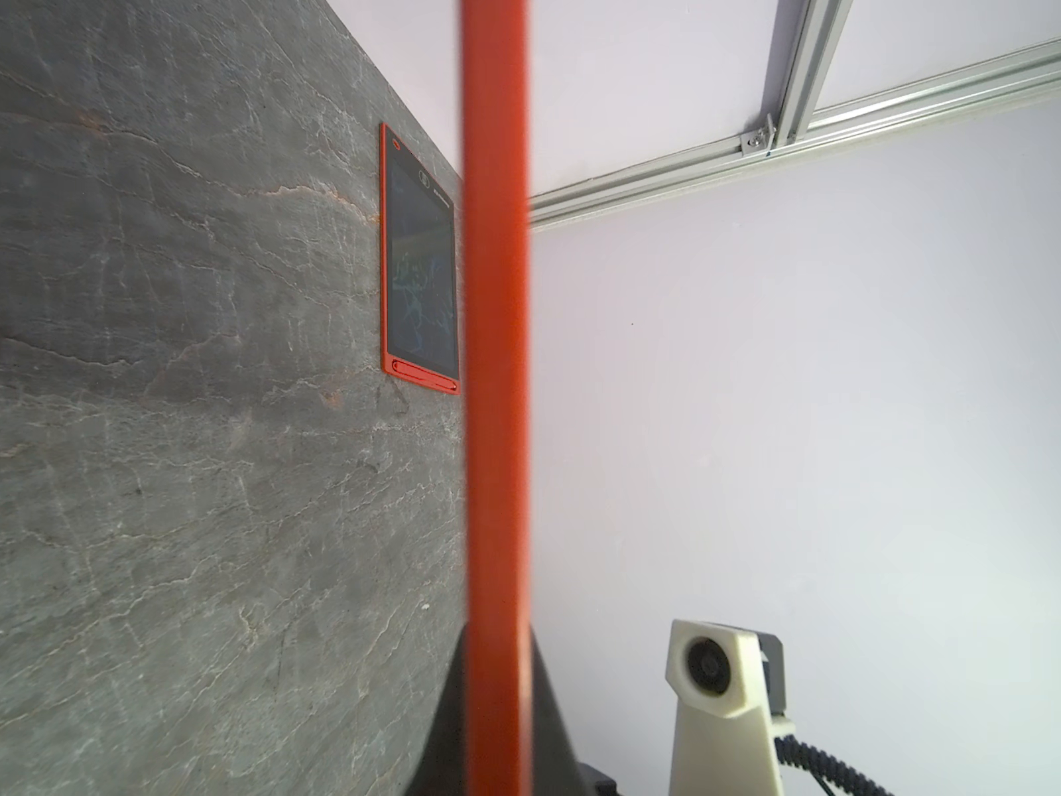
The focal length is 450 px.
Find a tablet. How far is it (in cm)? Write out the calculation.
Pixel: (418, 217)
Edges: (418, 161), (421, 385)
Span in the image = √((421 − 418)² + (385 − 161)²) = 224 px
True span ≈ 22.4 cm
Depth = focal length × true span ÷ span in the image = 450 × 22.4 ÷ 224 = 45.0 cm
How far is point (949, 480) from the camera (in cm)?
48.0
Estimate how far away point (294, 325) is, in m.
0.292
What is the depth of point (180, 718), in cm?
20.6
